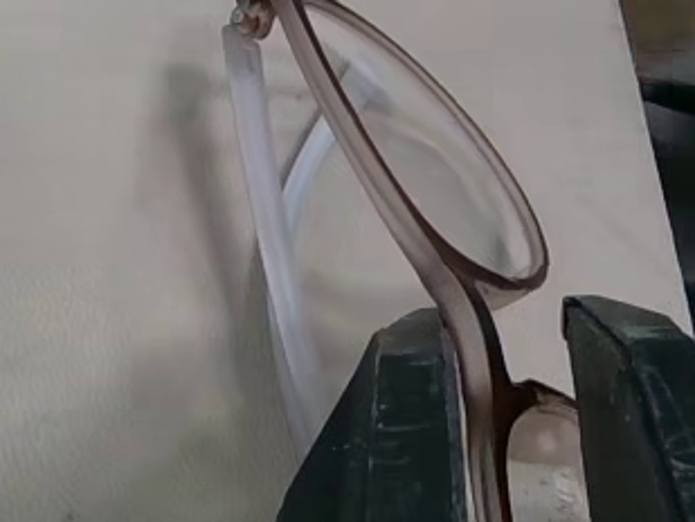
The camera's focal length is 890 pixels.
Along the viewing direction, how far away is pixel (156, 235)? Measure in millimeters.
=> approximately 134 millimeters
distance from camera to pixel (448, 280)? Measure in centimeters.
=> approximately 10.9 centimeters
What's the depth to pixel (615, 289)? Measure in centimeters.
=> approximately 14.6 centimeters
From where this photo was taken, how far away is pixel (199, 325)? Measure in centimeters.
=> approximately 12.9 centimeters
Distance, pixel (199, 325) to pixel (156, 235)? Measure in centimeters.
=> approximately 1.6 centimeters
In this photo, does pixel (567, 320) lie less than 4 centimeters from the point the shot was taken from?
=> no
